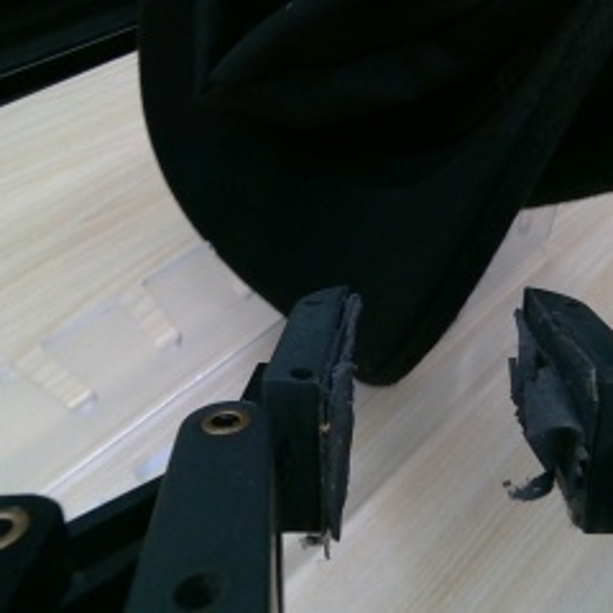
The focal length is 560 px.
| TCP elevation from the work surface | 123mm |
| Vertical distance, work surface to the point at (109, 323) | 60mm |
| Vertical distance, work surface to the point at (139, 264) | 0mm |
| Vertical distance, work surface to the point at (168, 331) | 40mm |
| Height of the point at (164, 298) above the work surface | 56mm |
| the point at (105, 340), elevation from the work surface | 54mm |
